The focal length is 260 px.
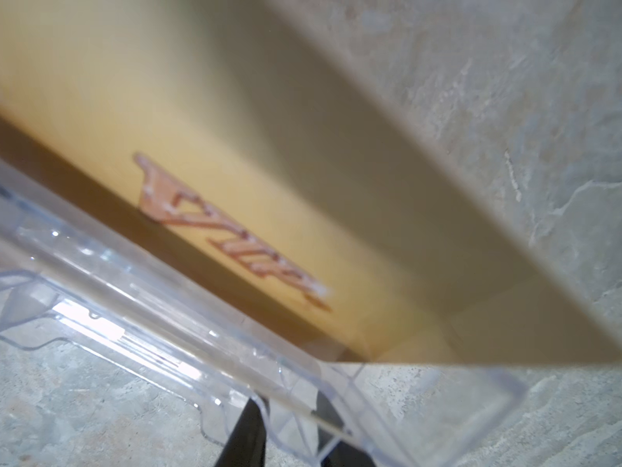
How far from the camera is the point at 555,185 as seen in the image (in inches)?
6.49

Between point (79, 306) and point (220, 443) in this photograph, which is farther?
point (220, 443)

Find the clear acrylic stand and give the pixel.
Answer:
(130, 315)

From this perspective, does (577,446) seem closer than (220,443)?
No

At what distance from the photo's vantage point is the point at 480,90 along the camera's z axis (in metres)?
0.15

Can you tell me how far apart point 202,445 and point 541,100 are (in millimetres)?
261

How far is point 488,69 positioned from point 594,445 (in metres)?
0.27

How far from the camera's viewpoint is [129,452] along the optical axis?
0.14m

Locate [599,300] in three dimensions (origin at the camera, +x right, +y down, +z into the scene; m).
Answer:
(0.187, 0.041, 0.185)

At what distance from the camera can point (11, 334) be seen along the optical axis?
115 millimetres

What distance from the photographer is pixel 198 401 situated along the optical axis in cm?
14.0

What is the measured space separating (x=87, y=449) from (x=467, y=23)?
0.29 meters

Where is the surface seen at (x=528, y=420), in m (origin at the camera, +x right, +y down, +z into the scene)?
(0.153, 0.123, 0.191)

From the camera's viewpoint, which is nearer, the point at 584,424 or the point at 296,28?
the point at 296,28

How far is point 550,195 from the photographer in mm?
165

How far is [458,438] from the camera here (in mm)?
182

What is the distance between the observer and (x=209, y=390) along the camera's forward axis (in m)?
0.14

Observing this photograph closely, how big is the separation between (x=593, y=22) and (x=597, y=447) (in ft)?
0.88
